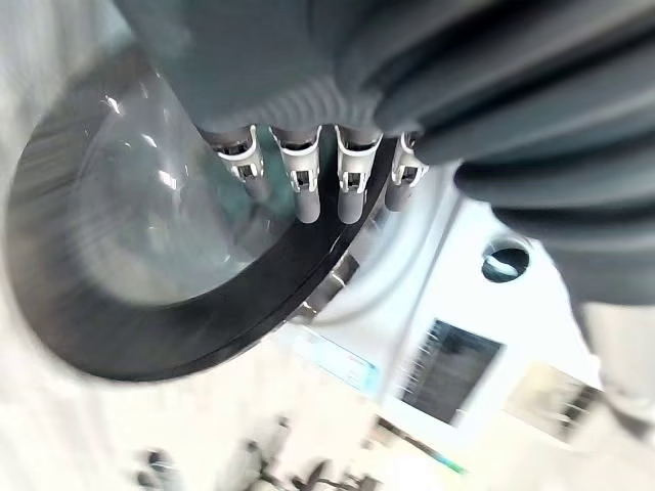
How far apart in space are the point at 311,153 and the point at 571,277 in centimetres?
12.7

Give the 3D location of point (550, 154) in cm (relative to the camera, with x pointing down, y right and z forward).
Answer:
(-2.6, 5.1, 7.6)

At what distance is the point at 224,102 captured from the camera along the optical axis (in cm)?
8.4

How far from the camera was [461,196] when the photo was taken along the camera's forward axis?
0.325 m

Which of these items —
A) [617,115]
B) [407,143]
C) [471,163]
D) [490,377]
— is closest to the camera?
[617,115]

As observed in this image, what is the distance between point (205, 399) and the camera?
1.094 m

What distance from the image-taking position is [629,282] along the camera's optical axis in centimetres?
12.4

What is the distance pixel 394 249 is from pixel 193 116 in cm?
32.1

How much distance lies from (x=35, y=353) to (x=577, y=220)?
0.834 meters

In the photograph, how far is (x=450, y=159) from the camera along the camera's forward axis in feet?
0.281

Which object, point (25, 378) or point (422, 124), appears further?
point (25, 378)

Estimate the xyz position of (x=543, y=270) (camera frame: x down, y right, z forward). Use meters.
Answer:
(0.006, 0.206, 0.316)

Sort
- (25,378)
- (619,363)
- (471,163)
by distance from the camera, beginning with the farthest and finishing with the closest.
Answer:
(25,378), (619,363), (471,163)

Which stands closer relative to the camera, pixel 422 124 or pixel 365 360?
pixel 422 124

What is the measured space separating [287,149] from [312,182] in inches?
1.21

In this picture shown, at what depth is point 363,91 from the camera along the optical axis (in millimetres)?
70

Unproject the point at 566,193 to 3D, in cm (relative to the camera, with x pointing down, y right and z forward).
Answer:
(-1.7, 5.7, 7.9)

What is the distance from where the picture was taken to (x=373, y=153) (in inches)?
5.48

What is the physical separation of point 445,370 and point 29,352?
733 millimetres

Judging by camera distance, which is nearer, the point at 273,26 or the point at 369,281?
the point at 273,26

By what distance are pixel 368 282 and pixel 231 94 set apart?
35.8 cm

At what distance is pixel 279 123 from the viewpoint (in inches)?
3.51

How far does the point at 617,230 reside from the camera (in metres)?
0.084
